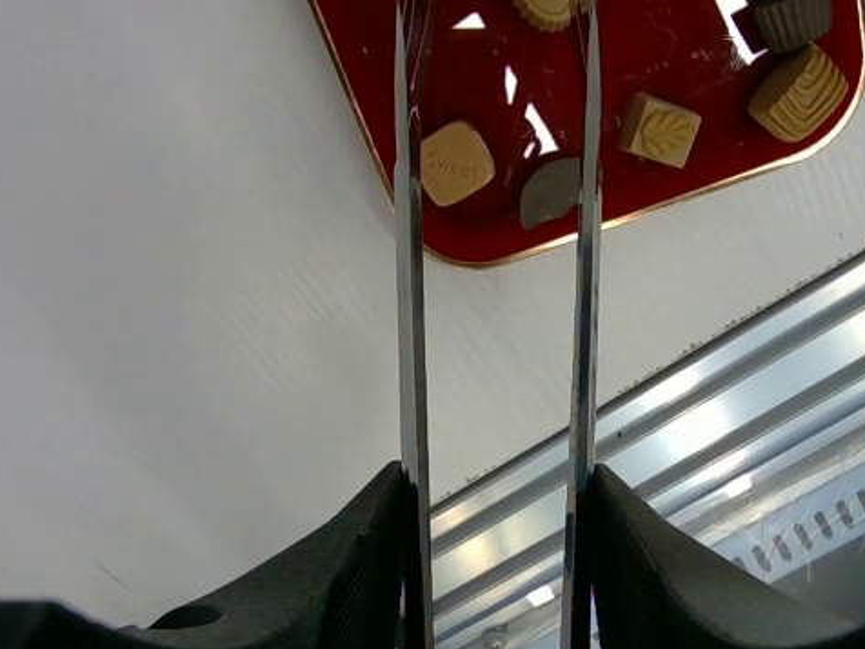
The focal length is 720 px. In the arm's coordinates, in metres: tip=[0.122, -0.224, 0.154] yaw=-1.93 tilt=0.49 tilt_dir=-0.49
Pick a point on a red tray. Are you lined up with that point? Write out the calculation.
Red tray: pixel (669, 9)
Going straight down, the gripper lands at: (474, 304)
Error right in the image ≈ 0.067 m
Error up in the image ≈ 0.104 m
Image right, in the arm's axes = (cos(yaw), sin(yaw)) = (cos(-1.93), sin(-1.93)) = (-0.352, -0.936)
Image up, in the arm's axes = (-sin(yaw), cos(yaw)) = (0.936, -0.352)
Move = error right × image right + error up × image up = 0.067 × (-0.352, -0.936) + 0.104 × (0.936, -0.352) = (0.074, -0.099) m
New position = tip + move = (0.122, -0.224) + (0.074, -0.099) = (0.196, -0.323) m
Length of the move = √(0.074² + (-0.099)²) = 0.124 m
Lined up (within 0.02 m)? 0.124 ≥ 0.02, so no
